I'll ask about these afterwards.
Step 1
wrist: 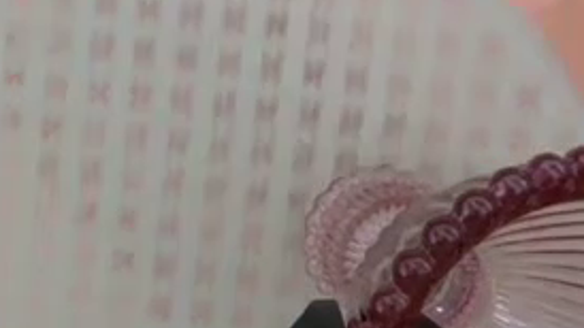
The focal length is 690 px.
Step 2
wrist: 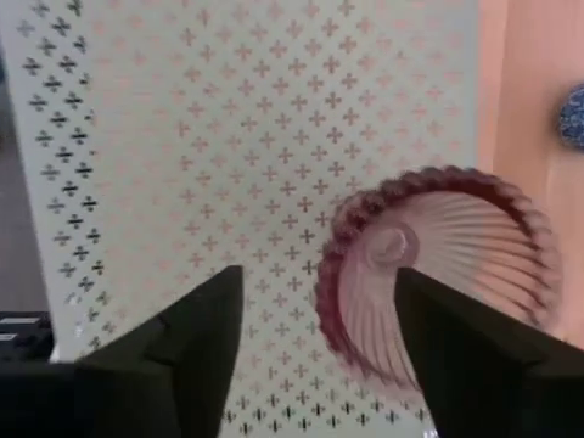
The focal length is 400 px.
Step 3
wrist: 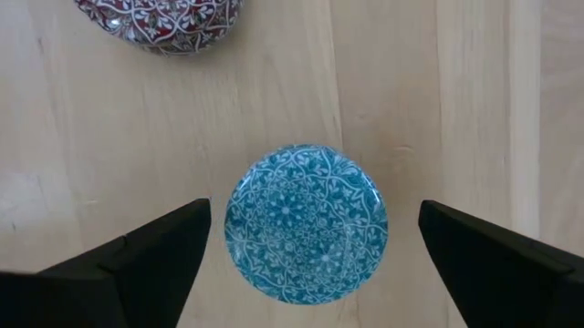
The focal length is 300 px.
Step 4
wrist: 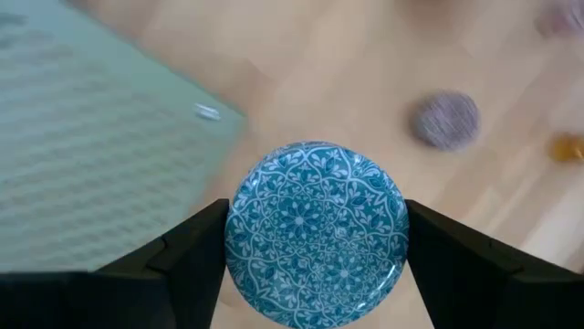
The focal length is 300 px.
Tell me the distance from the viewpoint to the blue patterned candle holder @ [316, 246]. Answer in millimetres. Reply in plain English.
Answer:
The blue patterned candle holder @ [316, 246] is at a depth of 90 mm.
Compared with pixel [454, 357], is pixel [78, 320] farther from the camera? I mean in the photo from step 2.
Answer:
yep
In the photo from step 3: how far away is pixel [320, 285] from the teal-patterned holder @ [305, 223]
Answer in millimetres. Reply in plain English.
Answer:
Straight-line distance, the teal-patterned holder @ [305, 223] to pixel [320, 285]: 24 mm.
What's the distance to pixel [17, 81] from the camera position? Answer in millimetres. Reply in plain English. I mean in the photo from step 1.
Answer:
Measured from the camera, pixel [17, 81] is 189 mm away.
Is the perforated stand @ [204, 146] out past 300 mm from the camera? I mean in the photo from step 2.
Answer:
nope
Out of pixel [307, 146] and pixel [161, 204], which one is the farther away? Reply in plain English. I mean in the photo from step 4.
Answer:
When pixel [307, 146] and pixel [161, 204] are compared by camera distance, the farther is pixel [161, 204].
